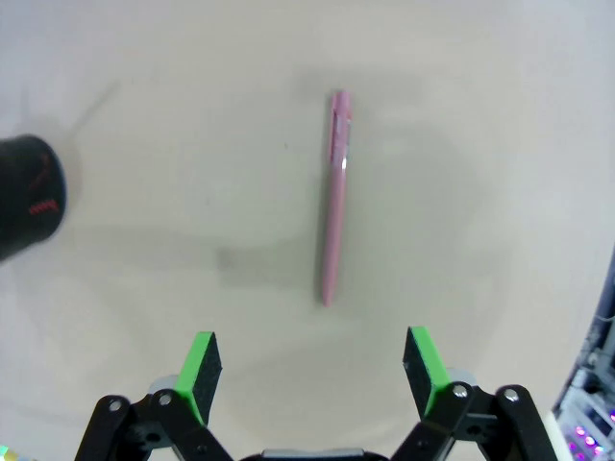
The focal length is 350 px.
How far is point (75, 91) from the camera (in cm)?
18.5
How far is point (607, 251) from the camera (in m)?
0.255
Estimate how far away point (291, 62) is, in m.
0.195
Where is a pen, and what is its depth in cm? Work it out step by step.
Position in the image: (335, 197)
Endpoints: (330, 303), (342, 91)
Apparent size = √((342 − 330)² + (303 − 91)²) = 212 px
Real size ≈ 13.9 cm
Depth = focal length × real size ÷ apparent size = 350 × 13.9 ÷ 212 = 22.9 cm
